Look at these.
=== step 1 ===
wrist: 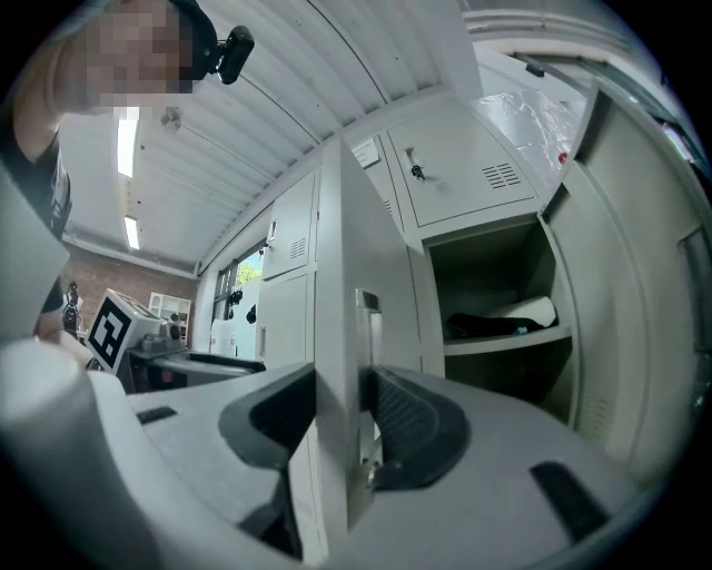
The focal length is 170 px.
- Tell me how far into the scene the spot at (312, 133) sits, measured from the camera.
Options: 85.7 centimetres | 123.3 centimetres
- 123.3 centimetres
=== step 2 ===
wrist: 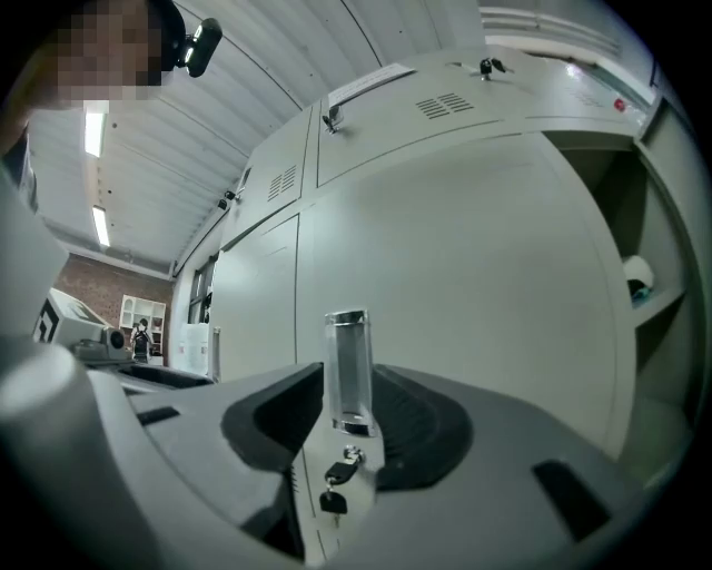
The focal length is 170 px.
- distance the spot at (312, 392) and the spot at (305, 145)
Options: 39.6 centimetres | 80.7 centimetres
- 39.6 centimetres
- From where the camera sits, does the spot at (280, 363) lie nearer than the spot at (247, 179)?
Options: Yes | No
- Yes
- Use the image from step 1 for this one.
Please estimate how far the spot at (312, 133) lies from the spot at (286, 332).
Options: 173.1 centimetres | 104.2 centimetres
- 173.1 centimetres
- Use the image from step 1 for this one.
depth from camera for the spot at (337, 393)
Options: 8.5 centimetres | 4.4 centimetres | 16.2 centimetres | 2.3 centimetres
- 8.5 centimetres
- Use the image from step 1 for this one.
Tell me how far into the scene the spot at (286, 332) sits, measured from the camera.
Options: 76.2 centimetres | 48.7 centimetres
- 48.7 centimetres
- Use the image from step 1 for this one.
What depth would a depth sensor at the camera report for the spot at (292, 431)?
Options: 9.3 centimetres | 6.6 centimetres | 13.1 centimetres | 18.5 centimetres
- 6.6 centimetres
